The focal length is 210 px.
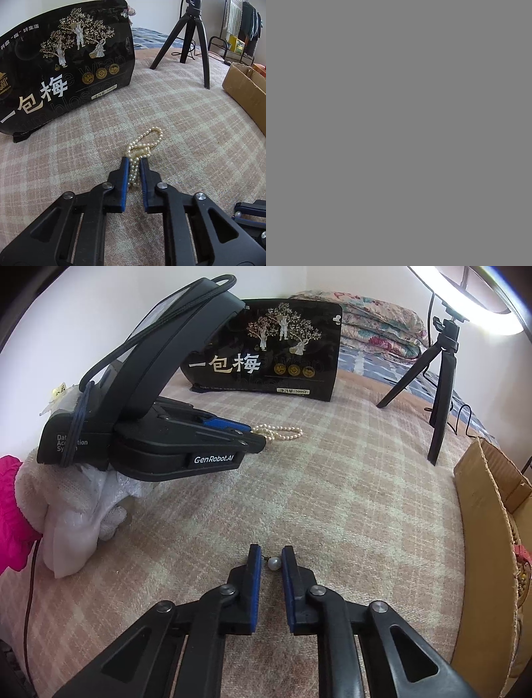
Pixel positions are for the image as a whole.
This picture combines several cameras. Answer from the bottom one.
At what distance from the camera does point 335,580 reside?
0.115 meters

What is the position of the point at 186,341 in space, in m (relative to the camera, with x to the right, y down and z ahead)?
(-0.036, -0.069, 0.066)

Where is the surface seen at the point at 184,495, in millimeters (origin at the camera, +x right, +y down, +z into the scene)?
(-67, -1, 156)

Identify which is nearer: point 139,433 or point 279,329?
point 139,433

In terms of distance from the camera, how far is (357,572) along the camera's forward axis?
117 millimetres

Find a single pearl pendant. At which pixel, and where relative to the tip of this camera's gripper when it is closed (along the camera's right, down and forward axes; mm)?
(273, 562), offset (3, 3, -10)

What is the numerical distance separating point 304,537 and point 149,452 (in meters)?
0.106

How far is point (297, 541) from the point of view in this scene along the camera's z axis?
0.434ft

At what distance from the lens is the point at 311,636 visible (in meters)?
0.094

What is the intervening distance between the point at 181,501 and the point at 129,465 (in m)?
0.082

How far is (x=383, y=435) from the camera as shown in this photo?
0.720 feet

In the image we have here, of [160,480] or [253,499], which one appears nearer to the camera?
[160,480]

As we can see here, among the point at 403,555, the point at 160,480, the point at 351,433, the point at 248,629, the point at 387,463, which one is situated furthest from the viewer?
the point at 351,433

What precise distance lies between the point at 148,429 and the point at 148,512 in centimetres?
9.1

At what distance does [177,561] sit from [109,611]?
0.227 feet

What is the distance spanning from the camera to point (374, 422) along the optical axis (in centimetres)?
23.8

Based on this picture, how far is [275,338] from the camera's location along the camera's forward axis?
0.702 ft

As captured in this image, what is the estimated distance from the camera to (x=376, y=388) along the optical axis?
1.067 feet
